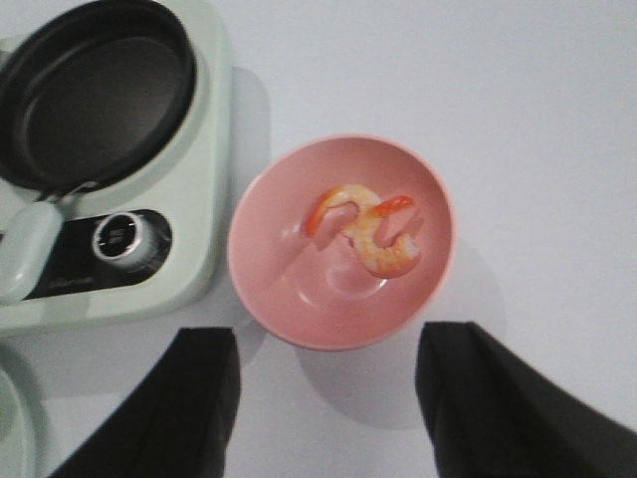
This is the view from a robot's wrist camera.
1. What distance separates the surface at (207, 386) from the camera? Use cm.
About 8.7cm
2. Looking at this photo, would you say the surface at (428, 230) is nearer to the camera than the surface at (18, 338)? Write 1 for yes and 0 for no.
1
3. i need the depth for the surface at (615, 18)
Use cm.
About 36.9cm
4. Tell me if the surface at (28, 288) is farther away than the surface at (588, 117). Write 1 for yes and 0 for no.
0
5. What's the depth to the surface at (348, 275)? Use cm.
About 32.7cm
